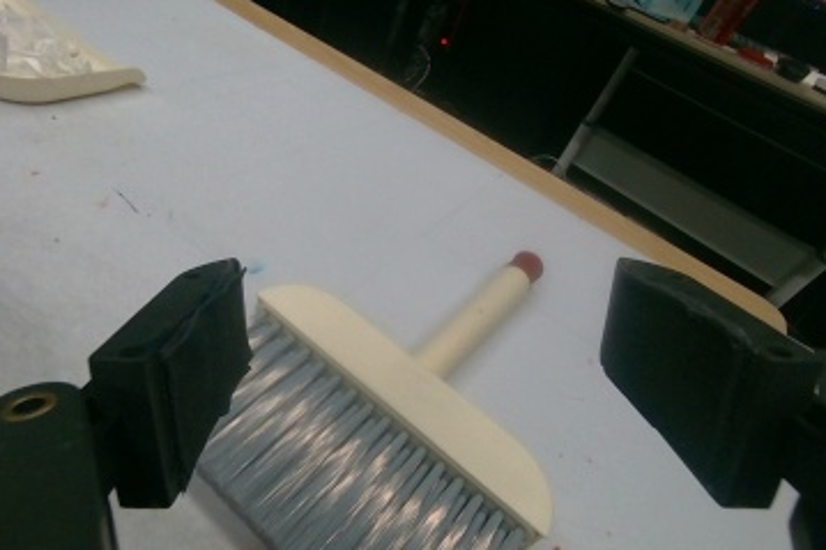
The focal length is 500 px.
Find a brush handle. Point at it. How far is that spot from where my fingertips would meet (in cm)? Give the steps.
Where the fingertips would meet: at (425, 302), depth ≈ 11.2 cm
Brush handle: at (482, 314), depth ≈ 27.5 cm
Forward = object depth − fingertip depth = 27.5 − 11.2 = 16.3 cm
Right of the fingertips ≈ 4.4 cm
Down from the fingertips ≈ 1.6 cm
Straight-line distance = √(forward² + right² + down²) = √(16.3² + 4.4² + 1.6²) = 17.0 cm
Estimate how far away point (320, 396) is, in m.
0.214
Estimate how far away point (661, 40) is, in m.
0.964
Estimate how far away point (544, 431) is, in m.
0.257
